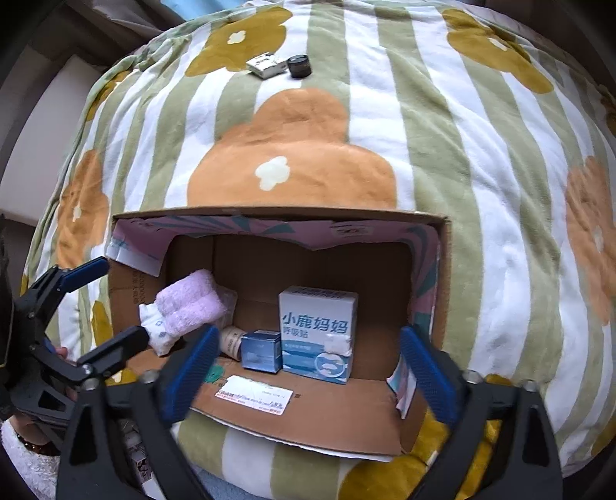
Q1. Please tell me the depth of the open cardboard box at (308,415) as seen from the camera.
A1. 164 millimeters

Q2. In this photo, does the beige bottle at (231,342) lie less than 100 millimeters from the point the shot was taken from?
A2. no

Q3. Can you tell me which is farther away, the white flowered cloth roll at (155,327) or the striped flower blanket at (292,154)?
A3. the striped flower blanket

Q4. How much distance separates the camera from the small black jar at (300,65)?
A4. 262 millimeters

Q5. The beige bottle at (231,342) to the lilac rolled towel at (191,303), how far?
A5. 59 millimeters

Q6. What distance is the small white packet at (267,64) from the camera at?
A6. 273 millimeters

